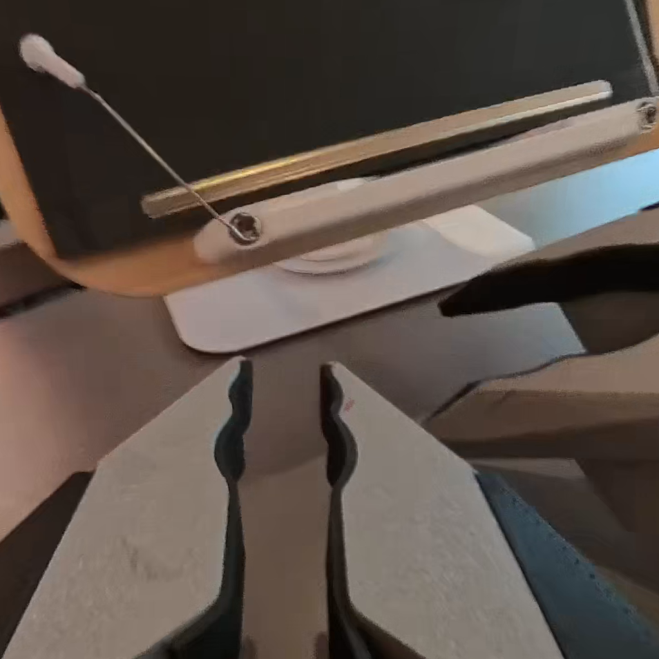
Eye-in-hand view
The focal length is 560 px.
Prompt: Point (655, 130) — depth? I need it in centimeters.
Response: 30.1cm.

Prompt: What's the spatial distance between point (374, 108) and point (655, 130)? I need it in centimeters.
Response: 14.9cm.

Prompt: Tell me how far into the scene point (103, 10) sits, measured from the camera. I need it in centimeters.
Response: 20.9cm.

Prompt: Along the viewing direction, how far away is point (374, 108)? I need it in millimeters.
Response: 245mm.

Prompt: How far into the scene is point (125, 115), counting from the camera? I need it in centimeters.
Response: 21.1cm.

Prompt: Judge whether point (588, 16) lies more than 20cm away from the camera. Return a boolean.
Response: True

